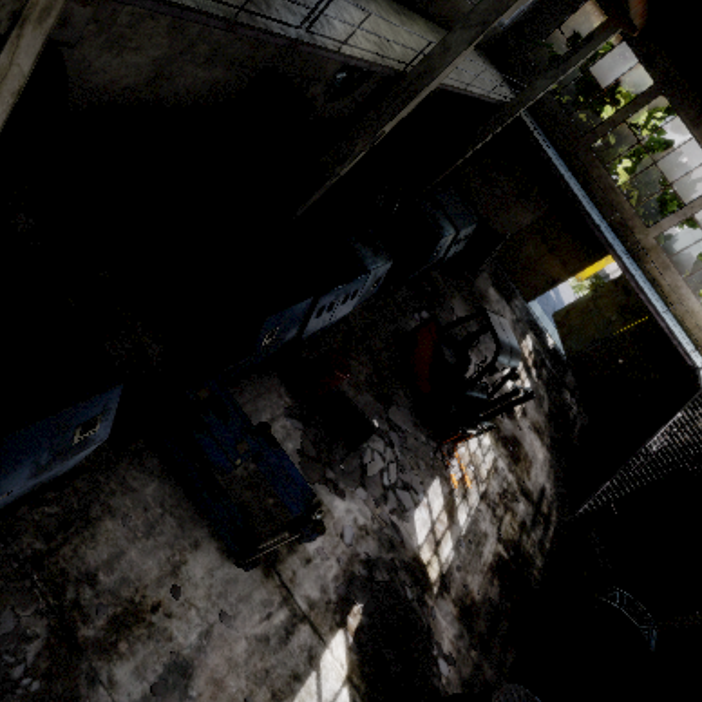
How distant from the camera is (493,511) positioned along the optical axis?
1413 centimetres

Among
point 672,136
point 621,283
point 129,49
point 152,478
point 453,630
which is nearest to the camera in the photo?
point 152,478

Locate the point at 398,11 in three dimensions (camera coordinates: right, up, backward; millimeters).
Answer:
(1004, 7992, -14336)

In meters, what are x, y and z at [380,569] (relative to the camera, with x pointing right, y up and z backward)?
(0.44, -3.70, -9.74)

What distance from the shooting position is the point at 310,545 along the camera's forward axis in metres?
9.04

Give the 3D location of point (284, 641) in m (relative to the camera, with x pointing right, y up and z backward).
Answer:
(-0.95, -4.02, -7.76)

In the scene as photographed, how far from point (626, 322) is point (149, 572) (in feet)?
73.6

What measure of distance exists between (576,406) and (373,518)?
15.1m

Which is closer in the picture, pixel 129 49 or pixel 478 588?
pixel 129 49

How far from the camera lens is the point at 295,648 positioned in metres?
7.84

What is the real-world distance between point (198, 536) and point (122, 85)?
815cm

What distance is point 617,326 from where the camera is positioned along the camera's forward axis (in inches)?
973

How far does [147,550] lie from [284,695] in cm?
266

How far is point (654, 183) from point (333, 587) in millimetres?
42076

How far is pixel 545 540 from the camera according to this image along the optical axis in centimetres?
1543

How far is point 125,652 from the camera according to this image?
19.9 ft

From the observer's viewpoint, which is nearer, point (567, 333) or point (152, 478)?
point (152, 478)

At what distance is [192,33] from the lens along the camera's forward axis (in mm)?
10451

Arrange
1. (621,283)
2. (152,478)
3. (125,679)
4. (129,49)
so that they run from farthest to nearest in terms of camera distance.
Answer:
1. (621,283)
2. (129,49)
3. (152,478)
4. (125,679)

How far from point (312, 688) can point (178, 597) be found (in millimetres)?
2387

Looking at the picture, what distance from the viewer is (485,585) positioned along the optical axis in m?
12.3

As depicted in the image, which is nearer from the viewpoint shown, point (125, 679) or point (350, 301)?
point (125, 679)

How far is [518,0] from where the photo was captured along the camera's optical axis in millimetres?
10670
